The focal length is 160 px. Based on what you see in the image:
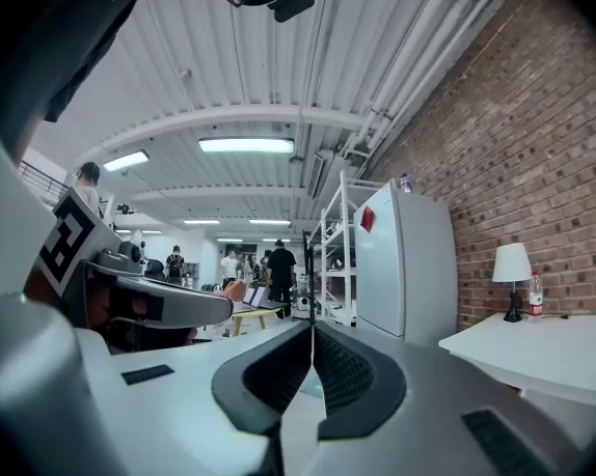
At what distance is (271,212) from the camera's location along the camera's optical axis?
4.39m

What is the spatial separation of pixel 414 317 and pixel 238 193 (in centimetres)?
351.9

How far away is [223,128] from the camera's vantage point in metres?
1.85

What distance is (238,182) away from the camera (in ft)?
10.38

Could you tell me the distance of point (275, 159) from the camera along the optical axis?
253.6 centimetres

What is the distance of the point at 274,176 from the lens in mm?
3029

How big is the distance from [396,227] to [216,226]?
4583mm

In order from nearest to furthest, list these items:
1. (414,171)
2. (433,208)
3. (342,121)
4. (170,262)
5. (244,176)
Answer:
1. (433,208)
2. (414,171)
3. (342,121)
4. (170,262)
5. (244,176)

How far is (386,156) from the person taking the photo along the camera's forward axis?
1.68 m

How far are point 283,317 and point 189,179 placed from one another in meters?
3.61

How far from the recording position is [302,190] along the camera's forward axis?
340.8cm

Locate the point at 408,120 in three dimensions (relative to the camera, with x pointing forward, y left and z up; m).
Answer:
(1.208, -1.120, 1.256)

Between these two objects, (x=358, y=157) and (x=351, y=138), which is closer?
(x=351, y=138)

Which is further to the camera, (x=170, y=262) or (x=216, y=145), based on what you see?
(x=170, y=262)

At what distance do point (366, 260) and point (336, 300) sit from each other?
3.900 feet

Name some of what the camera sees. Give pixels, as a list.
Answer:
- desk [545, 353]

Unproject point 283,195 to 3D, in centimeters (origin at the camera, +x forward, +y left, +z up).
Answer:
(340.2, 31.2, 93.2)

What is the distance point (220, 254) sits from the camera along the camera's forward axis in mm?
4446
